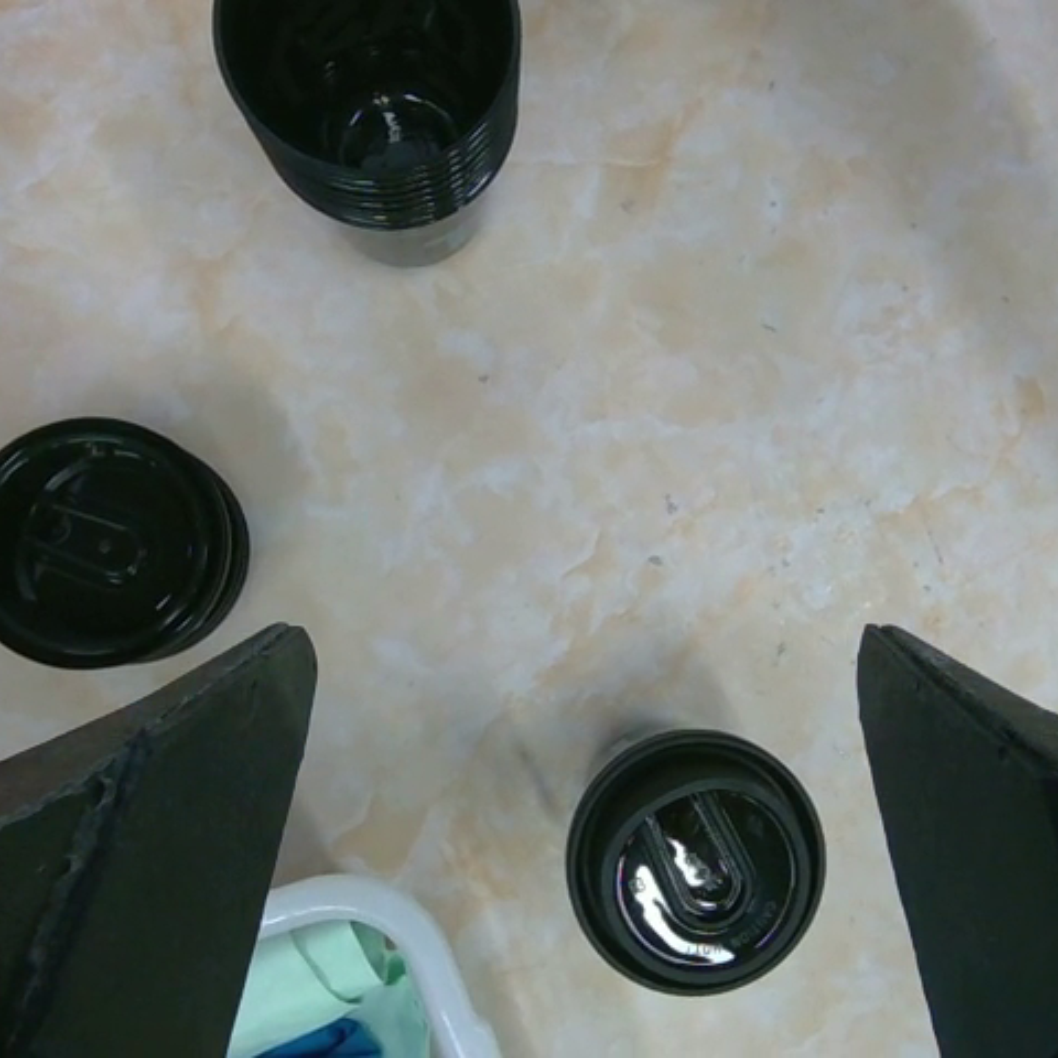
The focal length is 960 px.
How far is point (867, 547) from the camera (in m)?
0.43
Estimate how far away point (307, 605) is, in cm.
40.8
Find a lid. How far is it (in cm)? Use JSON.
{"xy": [693, 843], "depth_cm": 31.4}
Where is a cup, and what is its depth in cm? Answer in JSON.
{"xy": [375, 82], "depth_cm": 35.5}
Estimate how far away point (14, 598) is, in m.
0.34
